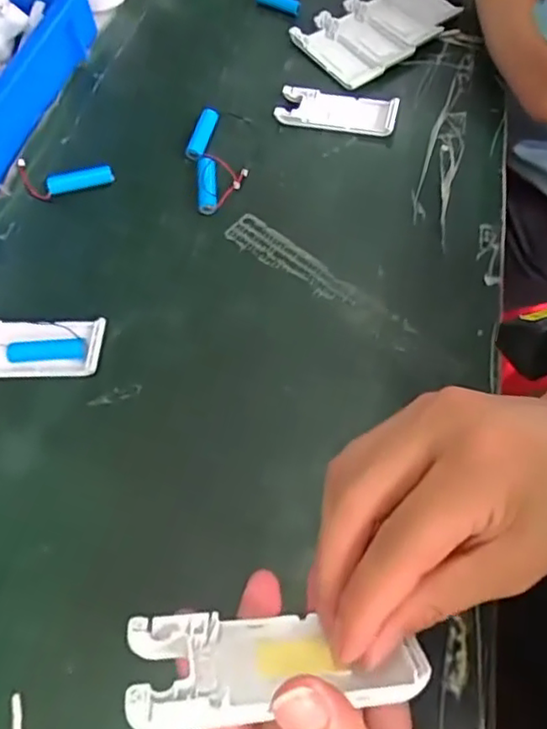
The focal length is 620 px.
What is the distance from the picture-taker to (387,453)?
0.239m

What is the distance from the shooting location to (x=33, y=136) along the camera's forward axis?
52.1 centimetres

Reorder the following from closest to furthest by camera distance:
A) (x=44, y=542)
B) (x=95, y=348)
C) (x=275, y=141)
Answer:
(x=44, y=542) < (x=95, y=348) < (x=275, y=141)

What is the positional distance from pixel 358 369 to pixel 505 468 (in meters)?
0.198

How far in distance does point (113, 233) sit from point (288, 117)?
179 mm

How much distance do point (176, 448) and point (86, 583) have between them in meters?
0.085

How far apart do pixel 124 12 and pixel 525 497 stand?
0.628 meters

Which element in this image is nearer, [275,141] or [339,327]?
[339,327]

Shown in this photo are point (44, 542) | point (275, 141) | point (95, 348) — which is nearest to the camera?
point (44, 542)

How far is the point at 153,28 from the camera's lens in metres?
0.615

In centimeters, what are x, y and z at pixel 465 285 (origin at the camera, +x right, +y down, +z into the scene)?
(14.2, -5.8, 43.9)

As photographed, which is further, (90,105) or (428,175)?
(90,105)

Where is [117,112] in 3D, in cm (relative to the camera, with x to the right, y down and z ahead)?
(-14.5, -23.6, 55.5)

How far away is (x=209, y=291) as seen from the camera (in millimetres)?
459

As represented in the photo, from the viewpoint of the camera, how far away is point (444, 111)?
507 millimetres

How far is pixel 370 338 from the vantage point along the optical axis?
422mm

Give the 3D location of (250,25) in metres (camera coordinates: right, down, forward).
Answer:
(-0.024, -0.352, 0.592)

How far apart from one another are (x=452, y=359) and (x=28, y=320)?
29.6 centimetres

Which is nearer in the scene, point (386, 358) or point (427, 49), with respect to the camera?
point (386, 358)

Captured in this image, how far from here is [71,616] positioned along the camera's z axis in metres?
0.375

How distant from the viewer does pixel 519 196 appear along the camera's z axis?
64.9 cm

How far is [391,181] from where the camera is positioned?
476 mm

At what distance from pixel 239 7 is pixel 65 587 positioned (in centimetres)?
56.5
